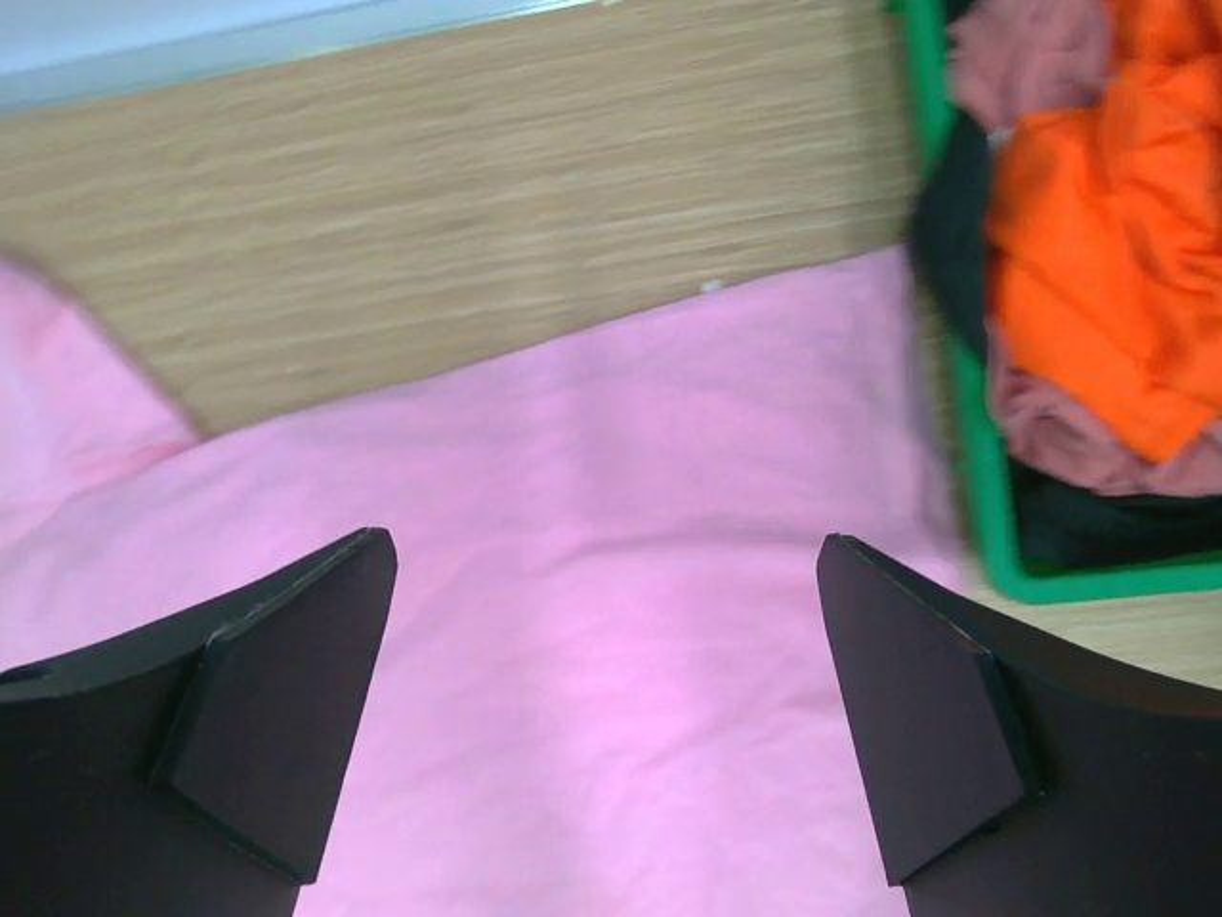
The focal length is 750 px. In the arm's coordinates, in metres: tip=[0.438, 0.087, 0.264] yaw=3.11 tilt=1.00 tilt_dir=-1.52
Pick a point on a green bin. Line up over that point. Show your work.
Green bin: at (978, 488)
Going straight down, the gripper lands at: (669, 549)
Offset right in the picture ~ 0.139 m
Offset up in the picture ~ 0.026 m
Picture right, in the arm's axes = (cos(yaw), sin(yaw)) = (cos(3.11), sin(3.11)) = (-1.000, 0.032)
Picture up, in the arm's axes = (-sin(yaw), cos(yaw)) = (-0.032, -1.000)
Move = offset right * picture right + offset up * picture up = 0.139 * (-1.000, 0.032) + 0.026 * (-0.032, -1.000) = (-0.140, -0.022) m
Goal = tip + move = (0.438, 0.087) + (-0.140, -0.022) = (0.298, 0.065) m
Distance to move = sqrt((-0.140)**2 + (-0.022)**2) = 0.142 m
Already lined up (within 0.02 m)? 0.142 >= 0.02, so no
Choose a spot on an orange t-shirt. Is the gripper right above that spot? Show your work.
Orange t-shirt: at (1110, 211)
Going straight down, the gripper lands at: (669, 549)
Offset right in the picture ~ 0.202 m
Offset up in the picture ~ 0.151 m
Picture right, in the arm's axes = (cos(yaw), sin(yaw)) = (cos(3.11), sin(3.11)) = (-1.000, 0.032)
Picture up, in the arm's axes = (-sin(yaw), cos(yaw)) = (-0.032, -1.000)
Move = offset right * picture right + offset up * picture up = 0.202 * (-1.000, 0.032) + 0.151 * (-0.032, -1.000) = (-0.207, -0.145) m
Goal = tip + move = (0.438, 0.087) + (-0.207, -0.145) = (0.231, -0.058) m
Distance to move = sqrt((-0.207)**2 + (-0.145)**2) = 0.253 m
Lined up (within 0.02 m)? 0.253 >= 0.02, so no
